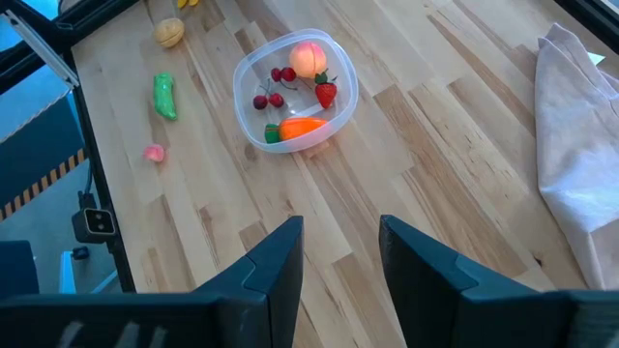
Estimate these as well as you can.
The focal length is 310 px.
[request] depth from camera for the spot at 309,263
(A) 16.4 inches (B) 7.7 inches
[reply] (A)
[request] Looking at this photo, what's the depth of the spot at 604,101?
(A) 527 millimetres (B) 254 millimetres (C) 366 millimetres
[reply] (C)
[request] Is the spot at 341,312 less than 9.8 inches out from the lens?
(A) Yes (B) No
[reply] (B)
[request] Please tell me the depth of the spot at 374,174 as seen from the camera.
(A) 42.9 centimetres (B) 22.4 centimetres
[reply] (A)
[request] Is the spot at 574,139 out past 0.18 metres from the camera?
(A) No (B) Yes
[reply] (B)
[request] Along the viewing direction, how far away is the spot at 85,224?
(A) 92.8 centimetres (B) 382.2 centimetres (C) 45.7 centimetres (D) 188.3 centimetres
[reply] (C)
